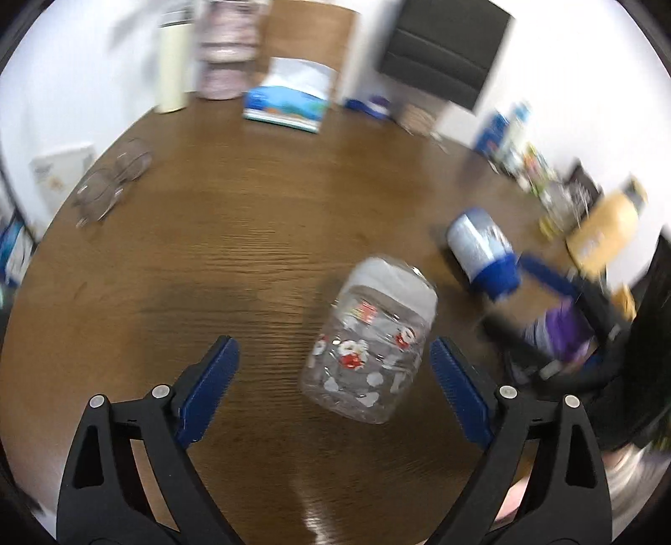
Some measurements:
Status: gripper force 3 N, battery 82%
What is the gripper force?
The gripper force is 3 N.
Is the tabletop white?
No, the tabletop is brown.
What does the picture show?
A wide-angle view of a brown tabletop with a clear patterned container between two gripper fingers, and glasses, bottles and other items around the edges.
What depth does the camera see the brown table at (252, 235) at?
About 23.5 cm.
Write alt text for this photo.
A gripper with blue pads reaches toward a clear, cartoon-decorated container on a brown table.
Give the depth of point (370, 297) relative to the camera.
About 15.2 cm.
